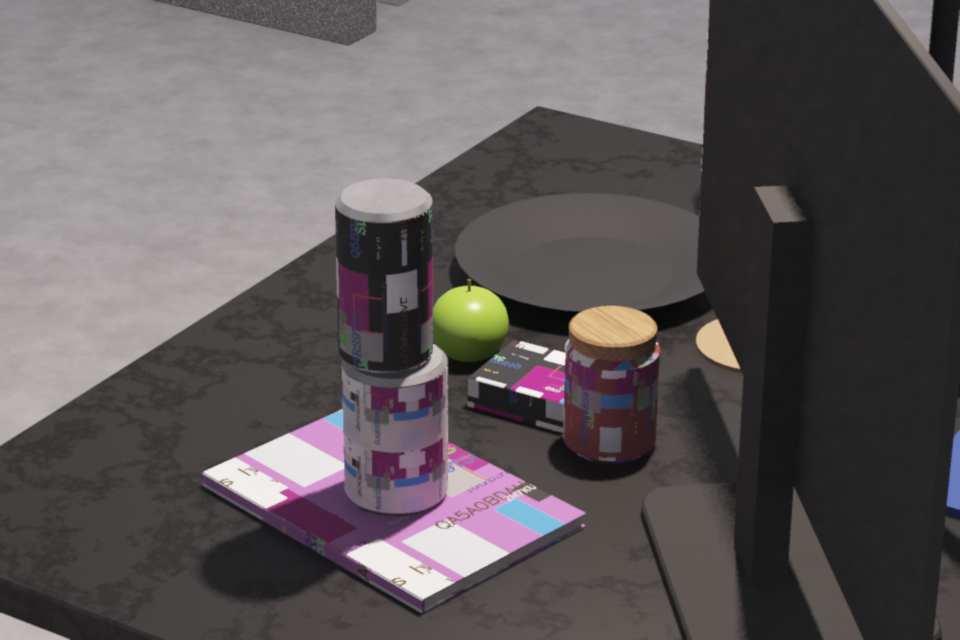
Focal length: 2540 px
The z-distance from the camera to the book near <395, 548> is 1.76 m.
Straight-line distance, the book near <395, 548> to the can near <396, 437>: 0.08 m.
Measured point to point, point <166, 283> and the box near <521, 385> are 1.86 m apart.
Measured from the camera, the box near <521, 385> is 1.94 m away.
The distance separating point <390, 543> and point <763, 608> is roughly 0.26 m.
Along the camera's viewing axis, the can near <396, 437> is 1.76 m out.
